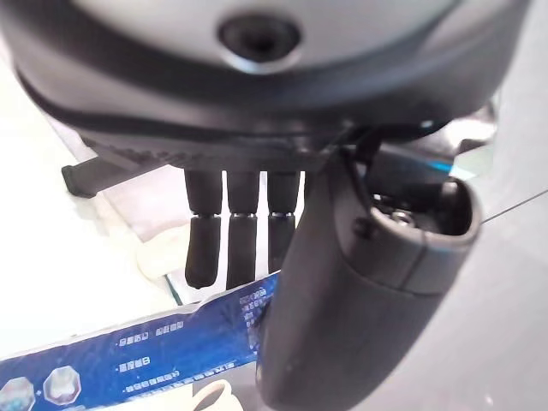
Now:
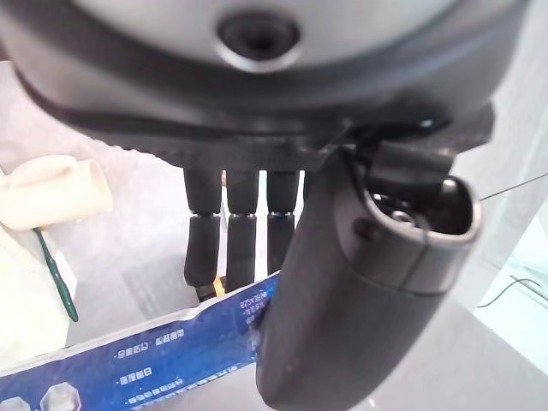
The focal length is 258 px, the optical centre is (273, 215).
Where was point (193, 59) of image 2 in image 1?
on the gripper
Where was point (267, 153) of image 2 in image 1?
on the gripper
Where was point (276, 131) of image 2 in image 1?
on the gripper
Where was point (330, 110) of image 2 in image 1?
on the gripper
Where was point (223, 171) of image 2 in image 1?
on the gripper
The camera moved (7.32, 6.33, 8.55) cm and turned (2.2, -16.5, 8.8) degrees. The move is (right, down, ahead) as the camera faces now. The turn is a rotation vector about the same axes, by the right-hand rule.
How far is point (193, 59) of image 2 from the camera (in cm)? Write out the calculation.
Same point in image 1: it moves with the camera, so can't triangulate
Depth ≈ 4.2 cm
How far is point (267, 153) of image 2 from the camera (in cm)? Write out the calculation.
Same point in image 1: it moves with the camera, so can't triangulate
Depth ≈ 6.1 cm
